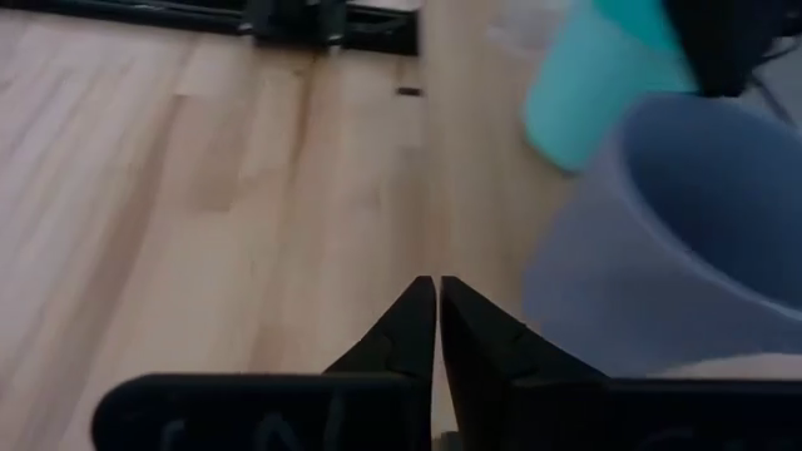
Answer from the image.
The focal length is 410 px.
How far forward until the jaws are level with the grey-blue mug at column 664, row 238? Round it.
Answer:
0.02 m
what's the in-plane offset to the grey-blue mug at column 664, row 238 from the tool tip's line
Round it.
Answer:
right by 0.07 m / up by 0.01 m
